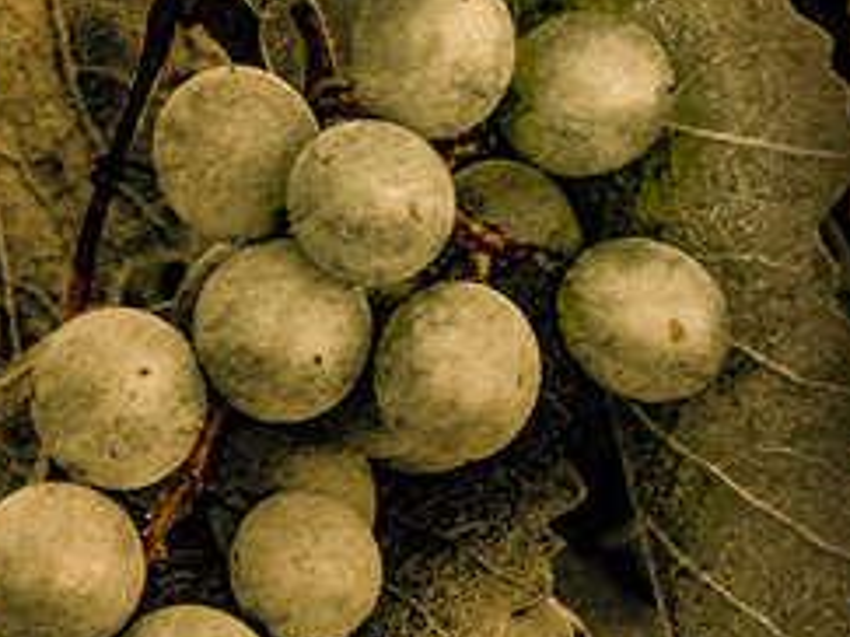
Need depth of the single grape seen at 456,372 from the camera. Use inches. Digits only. 5.7
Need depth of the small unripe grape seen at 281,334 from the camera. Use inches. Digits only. 5.7
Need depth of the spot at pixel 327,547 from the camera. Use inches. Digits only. 5.9
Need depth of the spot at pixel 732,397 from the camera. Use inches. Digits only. 6.7
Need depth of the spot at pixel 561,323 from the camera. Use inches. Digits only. 6.4
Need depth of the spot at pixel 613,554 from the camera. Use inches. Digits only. 7.9
